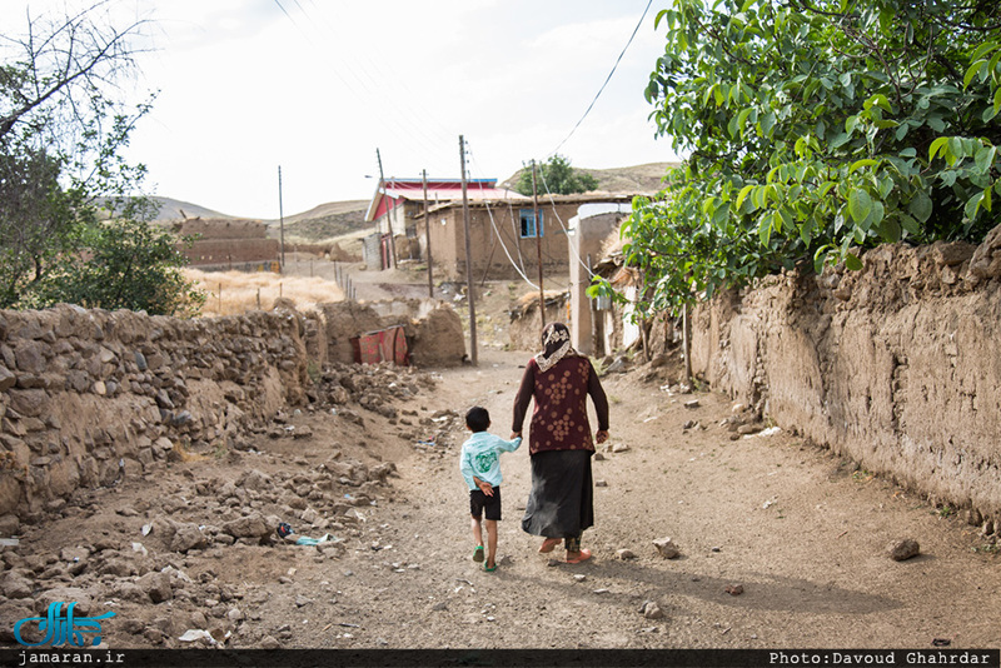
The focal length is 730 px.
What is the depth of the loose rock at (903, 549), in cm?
412.5
